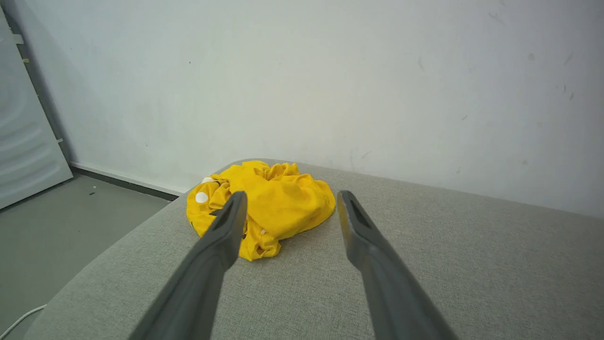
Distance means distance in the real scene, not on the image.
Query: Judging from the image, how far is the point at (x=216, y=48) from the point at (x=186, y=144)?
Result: 15.0 inches
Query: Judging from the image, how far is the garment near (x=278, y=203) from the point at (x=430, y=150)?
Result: 18.3 inches
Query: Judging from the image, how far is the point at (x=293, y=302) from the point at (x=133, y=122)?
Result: 39.6 inches
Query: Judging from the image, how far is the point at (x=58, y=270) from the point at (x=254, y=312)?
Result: 35.9 inches
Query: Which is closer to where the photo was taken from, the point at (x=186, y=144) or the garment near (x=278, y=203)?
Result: the garment near (x=278, y=203)
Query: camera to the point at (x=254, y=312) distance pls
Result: 9.3 inches
